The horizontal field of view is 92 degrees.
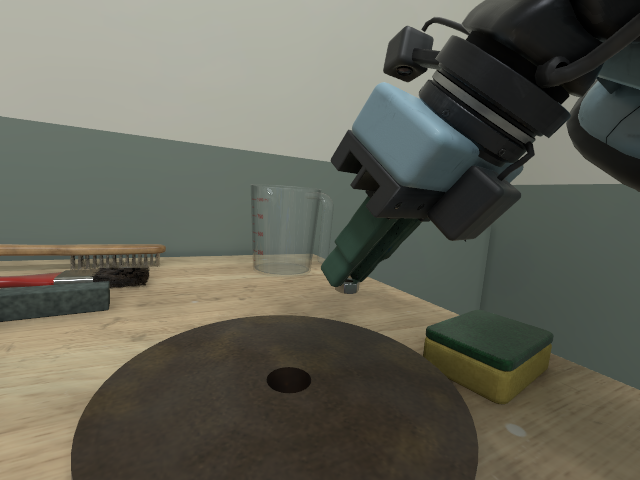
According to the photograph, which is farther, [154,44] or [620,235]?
[620,235]

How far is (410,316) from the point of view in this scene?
359 millimetres

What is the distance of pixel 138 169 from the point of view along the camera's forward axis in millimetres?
559

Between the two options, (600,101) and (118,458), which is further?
(600,101)

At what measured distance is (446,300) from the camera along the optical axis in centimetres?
101.6

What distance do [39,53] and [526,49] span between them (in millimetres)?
663

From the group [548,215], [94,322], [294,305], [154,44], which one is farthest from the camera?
[548,215]

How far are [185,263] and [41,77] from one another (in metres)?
0.362

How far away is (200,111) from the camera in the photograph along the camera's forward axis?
59.3 centimetres

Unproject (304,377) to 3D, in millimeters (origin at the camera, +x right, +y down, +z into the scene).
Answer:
(-9, 84, 187)

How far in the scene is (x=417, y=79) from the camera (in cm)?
82.6

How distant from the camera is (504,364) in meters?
0.201

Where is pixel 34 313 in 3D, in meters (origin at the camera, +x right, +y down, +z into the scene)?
(-0.265, 0.068, 0.285)

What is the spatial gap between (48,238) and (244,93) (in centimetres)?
43.7

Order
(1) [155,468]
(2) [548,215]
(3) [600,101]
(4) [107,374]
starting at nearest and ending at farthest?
(1) [155,468] → (3) [600,101] → (4) [107,374] → (2) [548,215]

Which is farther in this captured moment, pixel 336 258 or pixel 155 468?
pixel 336 258

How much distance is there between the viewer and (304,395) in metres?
0.164

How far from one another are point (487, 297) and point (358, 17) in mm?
953

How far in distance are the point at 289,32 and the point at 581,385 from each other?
0.739m

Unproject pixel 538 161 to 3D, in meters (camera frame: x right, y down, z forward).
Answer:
(0.668, -0.240, 0.938)

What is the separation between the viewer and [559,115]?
0.133 metres

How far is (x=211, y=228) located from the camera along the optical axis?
0.634 metres

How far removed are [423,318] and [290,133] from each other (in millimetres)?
499
